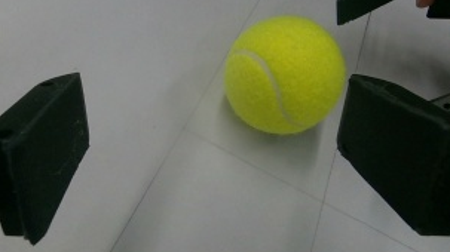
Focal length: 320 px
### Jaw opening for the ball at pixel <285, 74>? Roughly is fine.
6 centimeters.

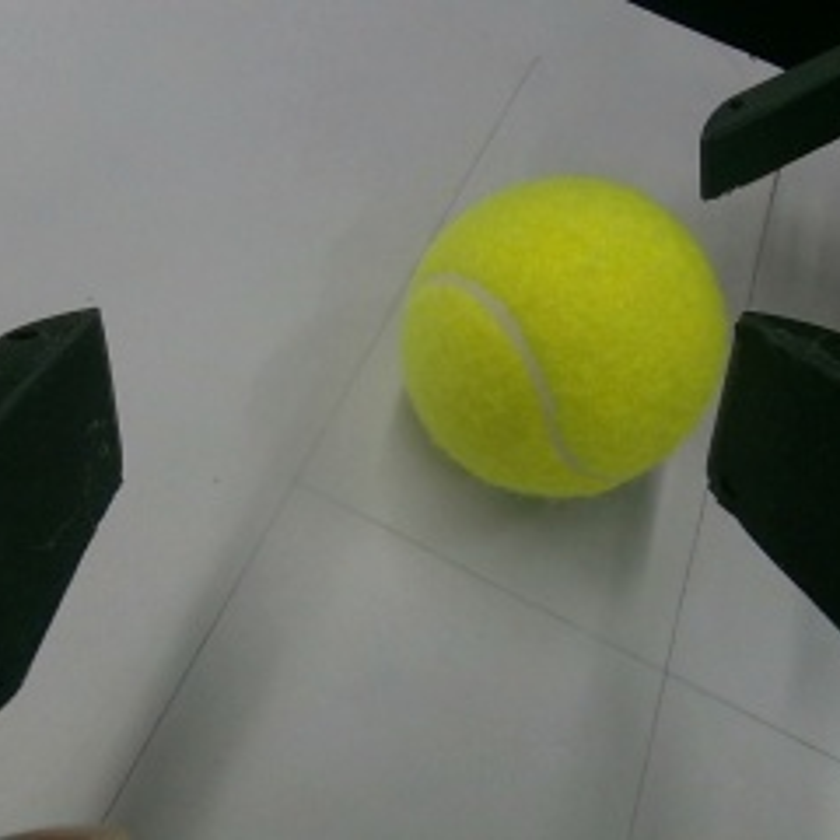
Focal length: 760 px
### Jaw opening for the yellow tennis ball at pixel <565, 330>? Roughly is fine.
6 centimeters.

